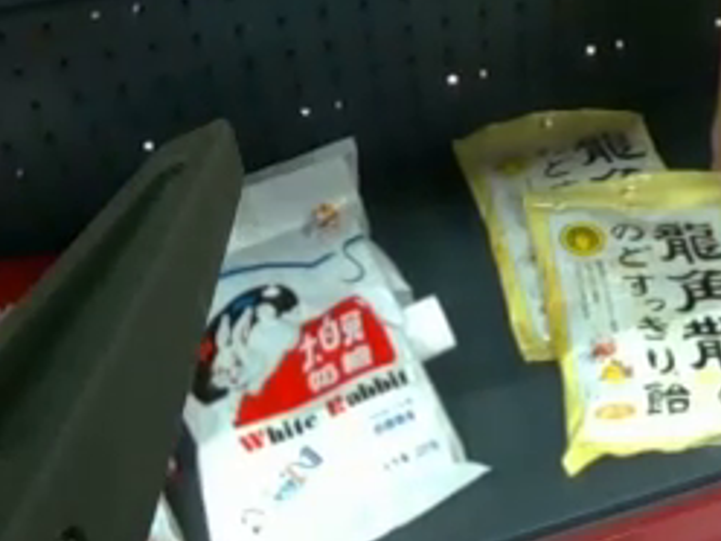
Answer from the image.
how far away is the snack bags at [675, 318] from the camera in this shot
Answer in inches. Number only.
20.3

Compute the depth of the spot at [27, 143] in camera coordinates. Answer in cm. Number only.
60.2

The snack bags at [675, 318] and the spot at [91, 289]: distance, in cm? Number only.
46.0

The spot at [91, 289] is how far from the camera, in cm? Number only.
10.5

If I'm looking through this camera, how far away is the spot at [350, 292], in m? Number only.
0.532

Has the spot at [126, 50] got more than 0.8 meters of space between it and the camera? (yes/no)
No.

